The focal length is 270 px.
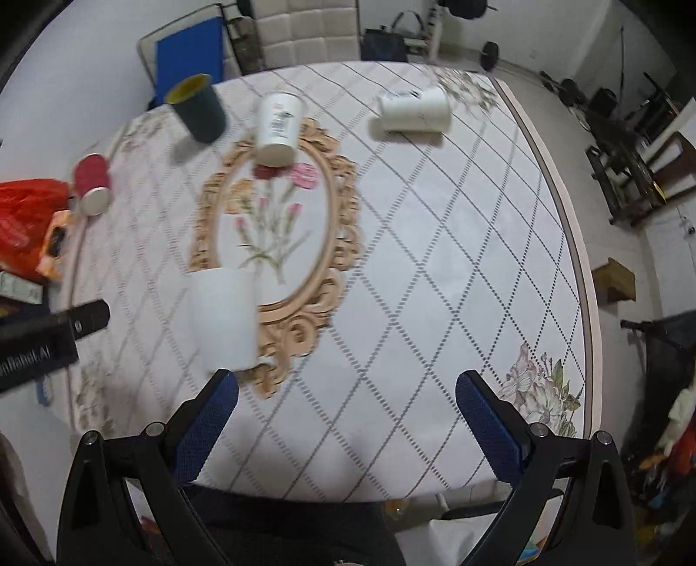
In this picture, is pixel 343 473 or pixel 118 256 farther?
pixel 118 256

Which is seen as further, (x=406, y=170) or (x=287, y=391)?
(x=406, y=170)

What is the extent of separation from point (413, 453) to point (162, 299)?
1.136ft

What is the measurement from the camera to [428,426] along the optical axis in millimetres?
244

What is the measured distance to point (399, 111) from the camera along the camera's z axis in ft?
0.92

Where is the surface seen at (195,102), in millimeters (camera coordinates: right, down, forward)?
(-204, -263, 252)

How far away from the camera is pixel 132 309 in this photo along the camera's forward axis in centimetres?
28.4

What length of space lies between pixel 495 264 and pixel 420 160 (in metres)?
0.16

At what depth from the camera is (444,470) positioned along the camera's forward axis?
0.756 feet

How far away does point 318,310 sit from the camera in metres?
0.28

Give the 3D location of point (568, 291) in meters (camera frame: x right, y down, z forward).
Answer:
(0.300, -0.006, 0.268)

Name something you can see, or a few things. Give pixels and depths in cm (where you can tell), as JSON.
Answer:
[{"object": "printed white cup", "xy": [278, 129], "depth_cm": 26.6}, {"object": "red cup", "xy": [92, 185]}]

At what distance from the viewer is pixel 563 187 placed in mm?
300

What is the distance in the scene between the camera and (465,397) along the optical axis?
0.10 metres

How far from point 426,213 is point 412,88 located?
26.4 centimetres

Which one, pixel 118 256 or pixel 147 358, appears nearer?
pixel 147 358

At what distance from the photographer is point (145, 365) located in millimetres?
267

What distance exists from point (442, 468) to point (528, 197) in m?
0.37
